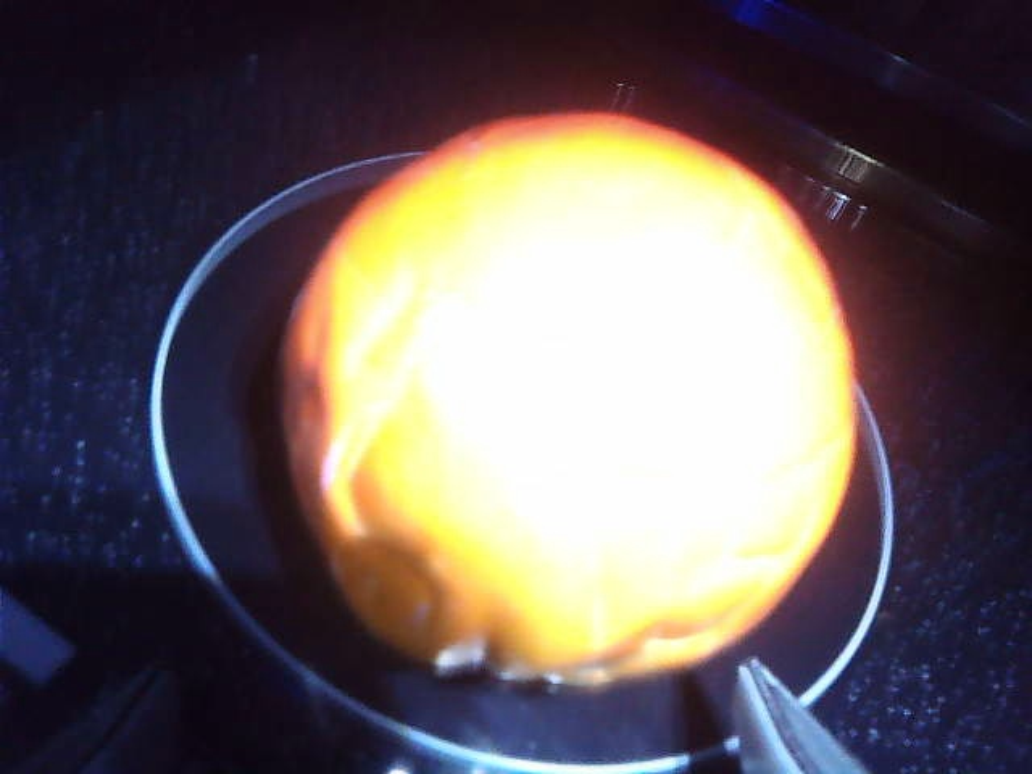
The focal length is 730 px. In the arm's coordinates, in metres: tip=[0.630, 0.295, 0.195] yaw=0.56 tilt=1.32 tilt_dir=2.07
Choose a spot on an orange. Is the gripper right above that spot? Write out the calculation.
Orange: at (568, 363)
Spot straight below the gripper: (456, 669)
Offset right in the picture ≈ 0.001 m
Offset up in the picture ≈ 0.013 m
Picture right, in the arm's axes = (cos(yaw), sin(yaw)) = (cos(0.56), sin(0.56)) = (0.847, 0.531)
Picture up, in the arm's axes = (-sin(yaw), cos(yaw)) = (-0.531, 0.847)
Move = offset right × picture right + offset up × picture up = 0.001 × (0.847, 0.531) + 0.013 × (-0.531, 0.847) = (-0.006, 0.012) m
Target = tip + move = (0.630, 0.295) + (-0.006, 0.012) = (0.624, 0.307) m
Length of the move = √((-0.006)² + 0.012²) = 0.013 m
Lined up (within 0.02 m)? 0.013 < 0.02, so yes
